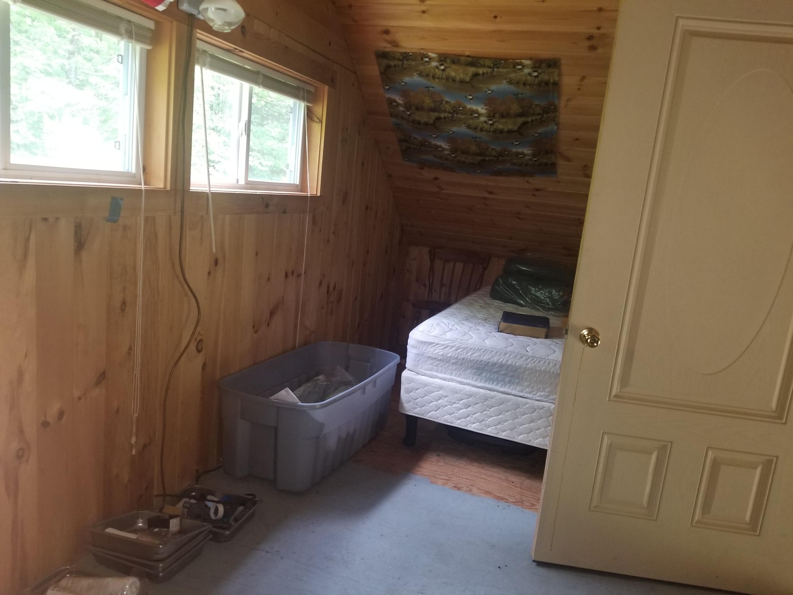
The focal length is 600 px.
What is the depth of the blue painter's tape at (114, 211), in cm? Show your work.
Opposite edges: (117, 196), (112, 222)
True span ≈ 8.5 cm
Apparent span = √((117 − 112)² + (222 − 196)²) = 26 px
Depth = focal length × true span ÷ apparent span = 600 × 8.5 ÷ 26 = 196.2 cm
